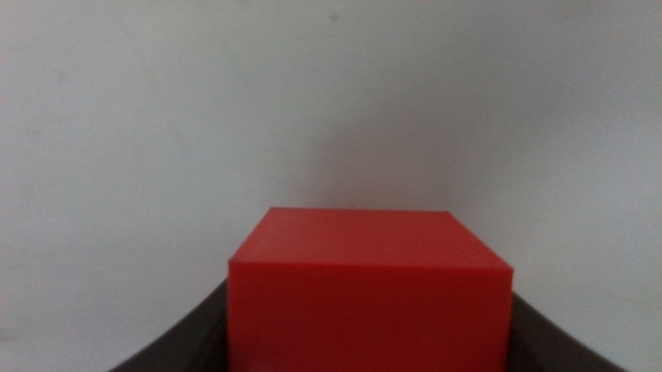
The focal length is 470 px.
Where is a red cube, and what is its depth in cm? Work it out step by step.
Position in the image: (369, 295)
Endpoints: (228, 289), (511, 289)
Apparent span = 511 - 228 = 283 px
Actual span: about 5.5 cm
Depth = focal length * actual span / apparent span = 470 * 5.5 / 283 = 9.1 cm
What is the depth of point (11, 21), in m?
0.140
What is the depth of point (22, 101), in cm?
14.5
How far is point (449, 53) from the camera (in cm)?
14.1
